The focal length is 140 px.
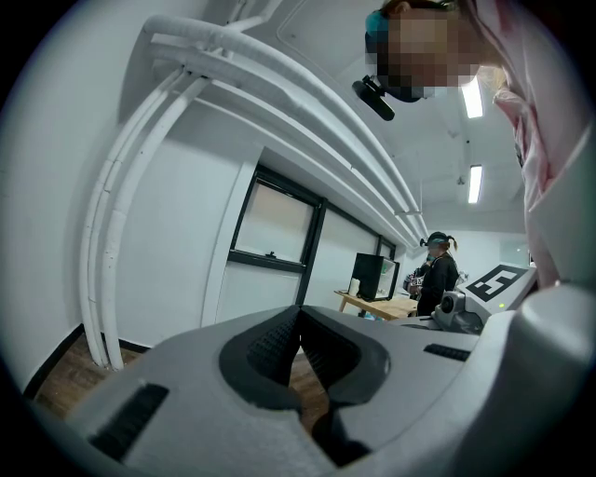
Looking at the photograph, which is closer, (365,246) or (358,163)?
(358,163)

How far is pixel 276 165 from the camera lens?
121.9cm

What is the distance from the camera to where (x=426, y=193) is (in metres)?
2.816

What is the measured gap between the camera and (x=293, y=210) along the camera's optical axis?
1.515m

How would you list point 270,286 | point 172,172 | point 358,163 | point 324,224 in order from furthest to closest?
point 324,224 > point 270,286 > point 358,163 > point 172,172

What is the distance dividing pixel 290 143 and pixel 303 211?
73.1 centimetres

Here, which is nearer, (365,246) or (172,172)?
(172,172)

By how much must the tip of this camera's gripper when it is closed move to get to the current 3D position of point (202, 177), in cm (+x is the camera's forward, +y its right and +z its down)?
(65.5, -61.9, -42.9)

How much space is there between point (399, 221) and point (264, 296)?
7.934 feet

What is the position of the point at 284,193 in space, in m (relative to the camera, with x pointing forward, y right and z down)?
(1.421, -0.137, -0.443)

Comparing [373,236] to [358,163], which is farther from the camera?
[373,236]

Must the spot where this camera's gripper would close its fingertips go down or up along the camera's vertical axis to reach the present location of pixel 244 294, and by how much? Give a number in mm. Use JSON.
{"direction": "down", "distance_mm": 505}

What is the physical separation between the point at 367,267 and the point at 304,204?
3.268ft

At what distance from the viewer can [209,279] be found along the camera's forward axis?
81.3 cm

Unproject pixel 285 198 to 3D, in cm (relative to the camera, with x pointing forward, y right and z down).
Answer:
(144.6, -12.9, -39.0)

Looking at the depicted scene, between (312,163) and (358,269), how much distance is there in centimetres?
123.0

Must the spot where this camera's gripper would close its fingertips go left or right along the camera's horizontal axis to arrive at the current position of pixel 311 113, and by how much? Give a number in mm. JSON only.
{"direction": "right", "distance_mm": 89}

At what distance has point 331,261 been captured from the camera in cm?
184.7

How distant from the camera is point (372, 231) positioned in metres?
2.409

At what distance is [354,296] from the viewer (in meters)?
1.327

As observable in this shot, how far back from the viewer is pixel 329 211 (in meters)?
1.785

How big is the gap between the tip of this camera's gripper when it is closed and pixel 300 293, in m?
1.532

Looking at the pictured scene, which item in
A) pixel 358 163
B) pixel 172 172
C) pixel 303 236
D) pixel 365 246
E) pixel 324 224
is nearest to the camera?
pixel 172 172

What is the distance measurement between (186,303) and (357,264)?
5.355 ft

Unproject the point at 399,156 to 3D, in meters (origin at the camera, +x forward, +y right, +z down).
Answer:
(2.150, 1.945, -1.520)

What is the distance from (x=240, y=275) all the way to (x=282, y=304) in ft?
1.937

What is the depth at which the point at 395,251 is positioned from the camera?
3101 mm
